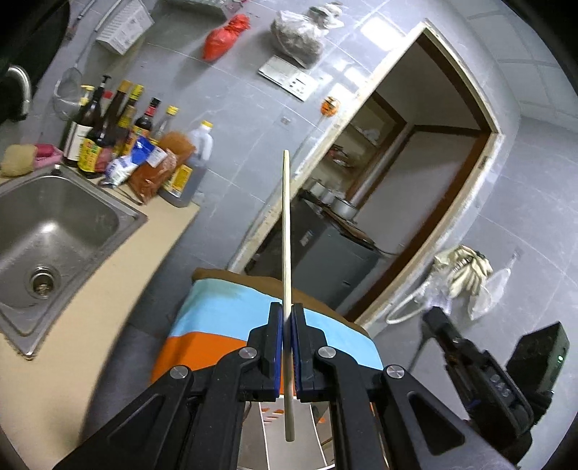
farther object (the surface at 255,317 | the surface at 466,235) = the surface at 466,235
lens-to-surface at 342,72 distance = 52.1 cm
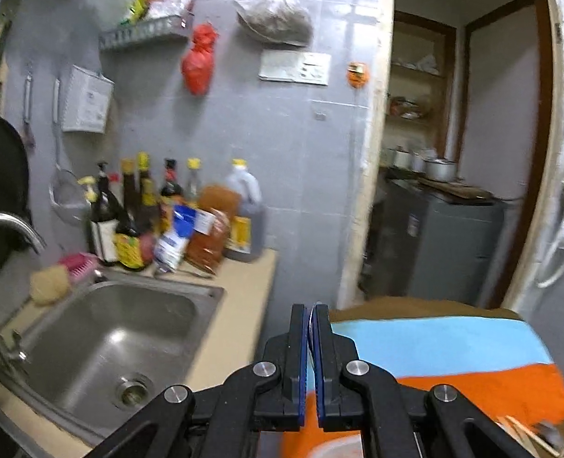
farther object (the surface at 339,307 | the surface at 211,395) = the surface at 339,307
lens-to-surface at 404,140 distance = 192.5 cm
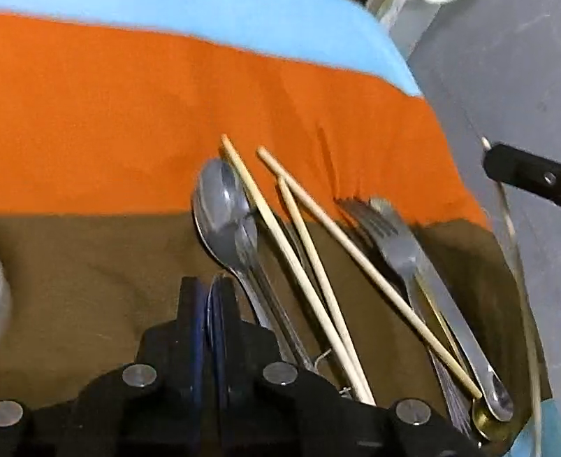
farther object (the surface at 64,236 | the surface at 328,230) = the surface at 328,230
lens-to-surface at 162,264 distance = 18.4 cm
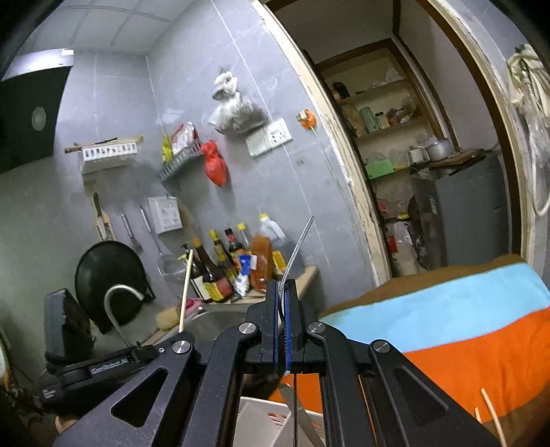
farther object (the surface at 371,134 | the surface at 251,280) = the surface at 371,134
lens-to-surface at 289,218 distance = 77.7 cm
